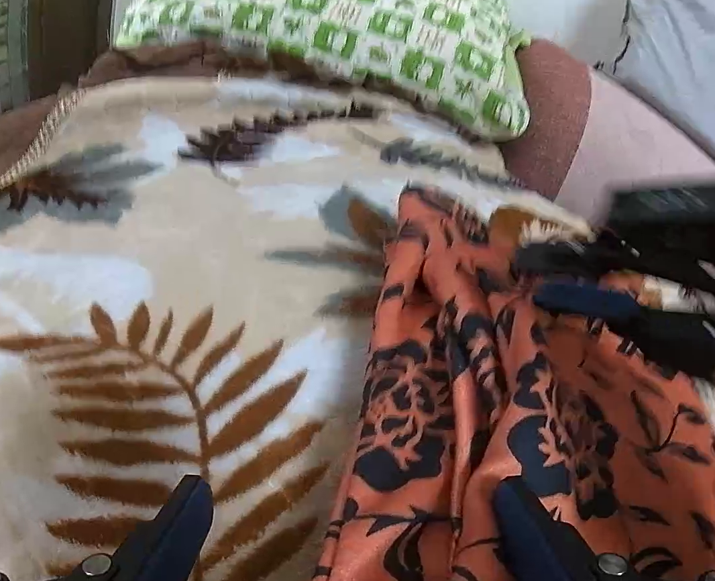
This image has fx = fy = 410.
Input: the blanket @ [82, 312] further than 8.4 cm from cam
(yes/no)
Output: yes
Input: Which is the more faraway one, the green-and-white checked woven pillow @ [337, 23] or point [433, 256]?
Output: green-and-white checked woven pillow @ [337, 23]
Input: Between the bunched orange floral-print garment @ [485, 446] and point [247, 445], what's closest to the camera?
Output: bunched orange floral-print garment @ [485, 446]
